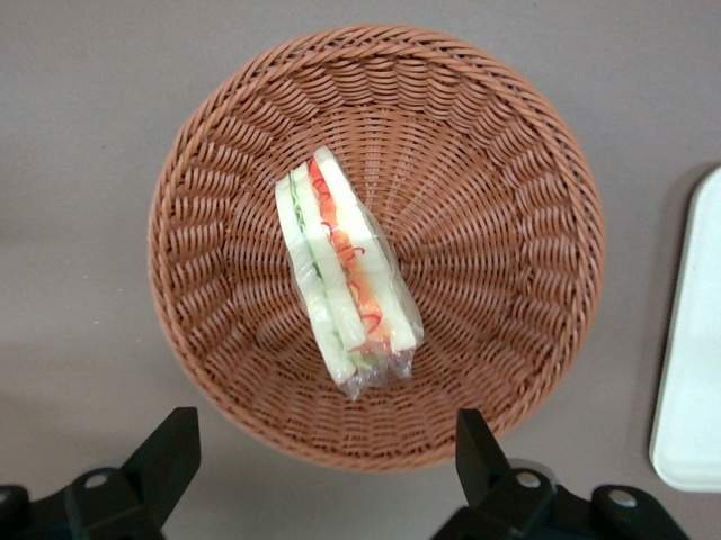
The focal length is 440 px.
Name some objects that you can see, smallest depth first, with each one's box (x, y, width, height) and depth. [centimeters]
wrapped sandwich: [275, 147, 149, 252], 22.1 cm
brown wicker basket: [149, 26, 455, 444], 30.8 cm
white plastic tray: [650, 168, 71, 324], 36.0 cm

